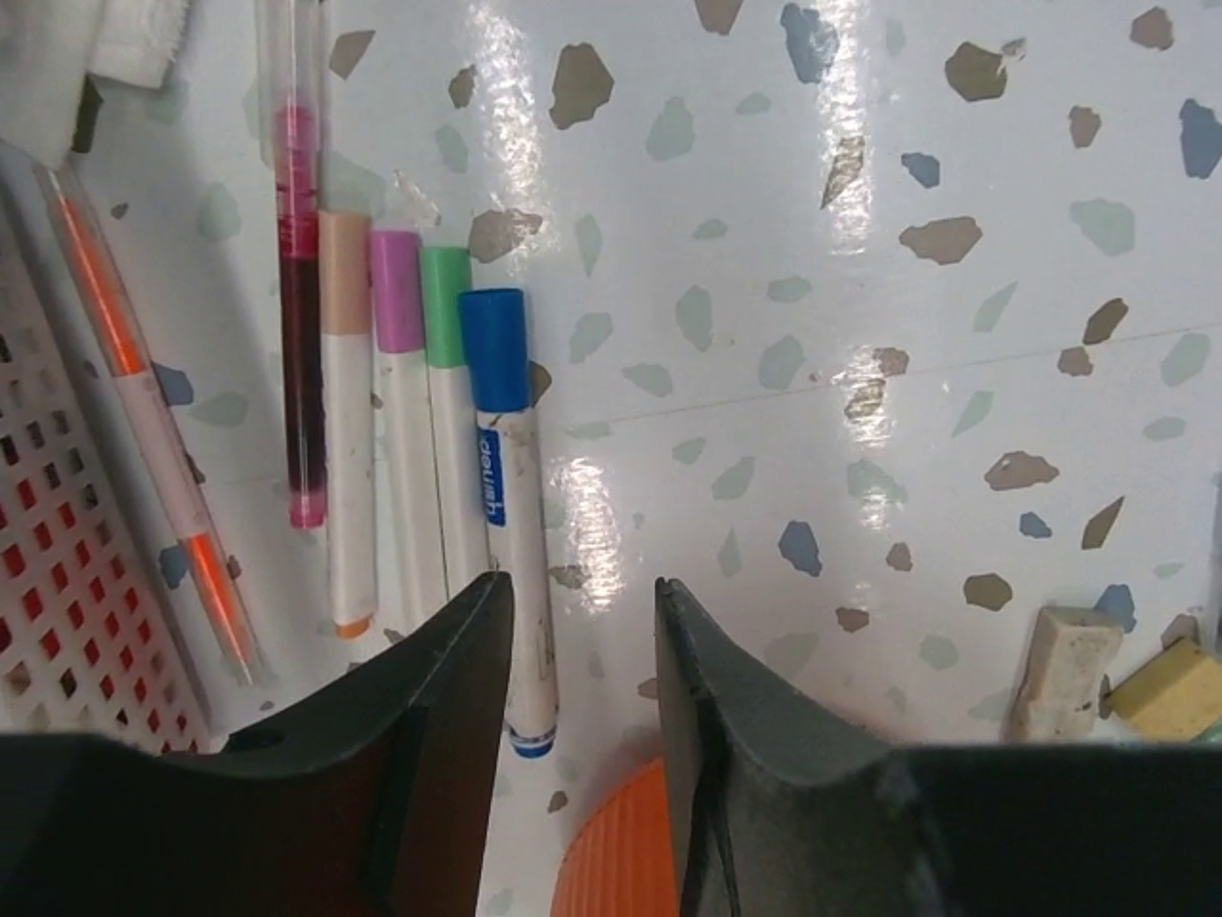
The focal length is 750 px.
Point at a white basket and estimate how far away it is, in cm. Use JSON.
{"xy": [90, 660], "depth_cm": 17.6}
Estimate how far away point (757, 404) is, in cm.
20.9
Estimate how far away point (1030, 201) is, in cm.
19.1
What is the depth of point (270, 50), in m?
0.179
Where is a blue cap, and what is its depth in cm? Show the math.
Pixel: (489, 314)
Opposite edges: (490, 289), (499, 411)
Size in pixels = √((499 − 490)² + (411 − 289)²) = 122 px
True size ≈ 3.1 cm
Depth = focal length × true size ÷ size in pixels = 750 × 3.1 ÷ 122 = 19.1 cm
